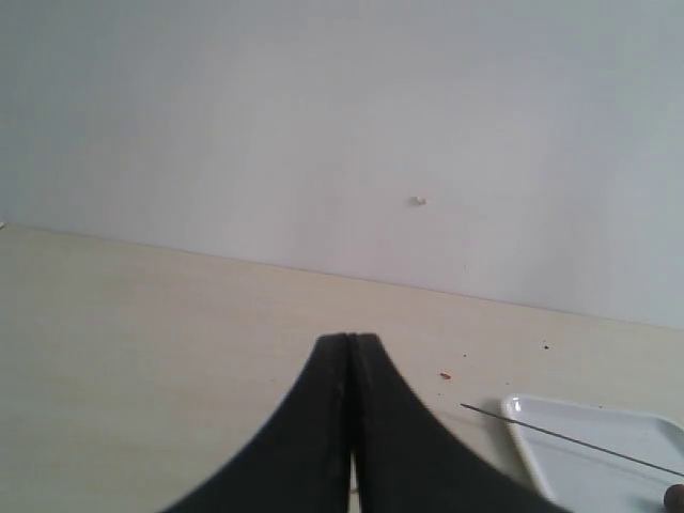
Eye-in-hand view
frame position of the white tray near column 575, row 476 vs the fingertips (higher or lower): lower
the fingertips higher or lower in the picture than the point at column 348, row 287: lower
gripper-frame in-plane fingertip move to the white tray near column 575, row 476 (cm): right 19, then down 27
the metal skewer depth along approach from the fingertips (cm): 29
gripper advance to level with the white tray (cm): 24
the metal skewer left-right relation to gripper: right
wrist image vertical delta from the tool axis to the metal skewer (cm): down 27
